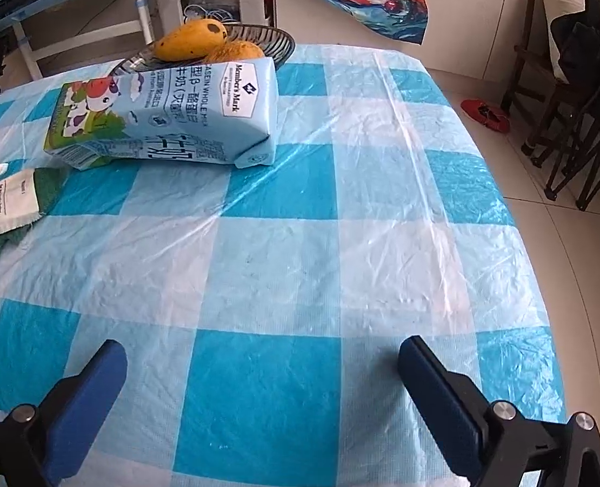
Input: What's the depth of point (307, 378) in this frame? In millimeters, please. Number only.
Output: 109
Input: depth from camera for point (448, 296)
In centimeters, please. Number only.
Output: 12.7
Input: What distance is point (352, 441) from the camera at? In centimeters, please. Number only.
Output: 9.5
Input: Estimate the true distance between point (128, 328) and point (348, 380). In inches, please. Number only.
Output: 3.4
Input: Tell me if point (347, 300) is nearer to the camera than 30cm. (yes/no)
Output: yes
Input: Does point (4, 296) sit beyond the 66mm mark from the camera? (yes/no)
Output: yes
